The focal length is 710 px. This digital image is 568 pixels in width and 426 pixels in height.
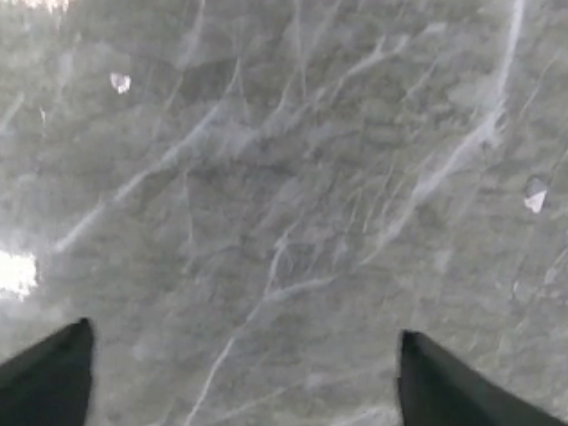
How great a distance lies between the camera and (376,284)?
0.967 feet

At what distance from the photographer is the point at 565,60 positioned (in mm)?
288

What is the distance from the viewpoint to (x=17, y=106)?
24.6 centimetres

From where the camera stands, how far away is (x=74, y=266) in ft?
0.870

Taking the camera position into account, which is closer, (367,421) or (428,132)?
(428,132)

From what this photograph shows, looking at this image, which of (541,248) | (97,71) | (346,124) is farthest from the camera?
(541,248)

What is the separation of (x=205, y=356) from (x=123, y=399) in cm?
3.8

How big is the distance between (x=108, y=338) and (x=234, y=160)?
86 mm

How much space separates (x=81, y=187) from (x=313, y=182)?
0.088 meters

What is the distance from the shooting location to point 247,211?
27.4 cm

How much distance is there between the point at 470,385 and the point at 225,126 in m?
0.174

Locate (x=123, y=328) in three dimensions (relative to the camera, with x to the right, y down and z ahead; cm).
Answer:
(-6.4, 4.6, 27.5)

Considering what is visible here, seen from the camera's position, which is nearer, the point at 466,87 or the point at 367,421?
the point at 466,87

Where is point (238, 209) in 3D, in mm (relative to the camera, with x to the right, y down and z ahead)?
(-18, -1, 273)

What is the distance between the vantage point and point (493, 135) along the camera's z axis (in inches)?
11.40

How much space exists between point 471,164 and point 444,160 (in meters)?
0.012

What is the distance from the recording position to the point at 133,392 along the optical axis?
283mm

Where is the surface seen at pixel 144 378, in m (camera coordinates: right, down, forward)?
(-0.057, 0.068, 0.283)

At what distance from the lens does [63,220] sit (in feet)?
0.851

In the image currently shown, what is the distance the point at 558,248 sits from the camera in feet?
1.018

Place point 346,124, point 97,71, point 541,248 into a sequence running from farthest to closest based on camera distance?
point 541,248 → point 346,124 → point 97,71

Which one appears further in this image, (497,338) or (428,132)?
(497,338)
